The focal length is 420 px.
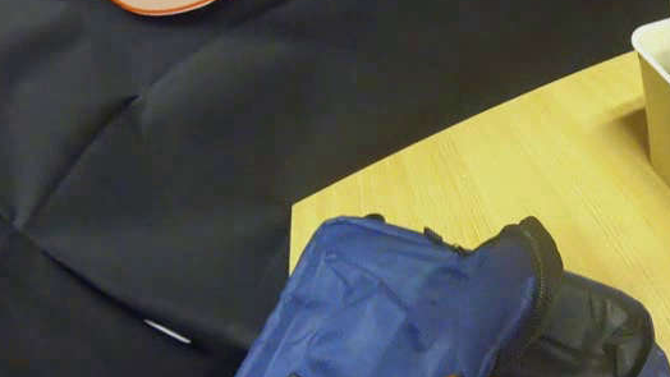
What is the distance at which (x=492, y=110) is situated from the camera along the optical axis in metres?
0.648

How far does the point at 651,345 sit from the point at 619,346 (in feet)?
0.111

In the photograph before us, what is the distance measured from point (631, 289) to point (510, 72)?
42.1 centimetres

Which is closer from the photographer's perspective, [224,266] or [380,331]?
[380,331]

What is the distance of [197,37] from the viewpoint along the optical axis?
0.497m

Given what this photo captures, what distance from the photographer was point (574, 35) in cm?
53.1

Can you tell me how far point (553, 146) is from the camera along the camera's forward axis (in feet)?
1.733

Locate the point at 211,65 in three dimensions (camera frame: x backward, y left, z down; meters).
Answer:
(-0.531, 0.180, -0.189)

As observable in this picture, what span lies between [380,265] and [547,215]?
0.753 ft

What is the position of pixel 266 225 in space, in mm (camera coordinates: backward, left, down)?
(-767, 132, 77)

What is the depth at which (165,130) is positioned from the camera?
1.908 feet

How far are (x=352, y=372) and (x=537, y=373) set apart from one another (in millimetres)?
178

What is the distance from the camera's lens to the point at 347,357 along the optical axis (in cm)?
37.8

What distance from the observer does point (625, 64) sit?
1.822 ft

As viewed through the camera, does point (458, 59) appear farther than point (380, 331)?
Yes

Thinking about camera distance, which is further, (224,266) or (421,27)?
(224,266)

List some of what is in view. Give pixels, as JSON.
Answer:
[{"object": "schoolbag", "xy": [422, 335]}]

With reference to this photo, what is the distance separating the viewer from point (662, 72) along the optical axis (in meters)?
0.284
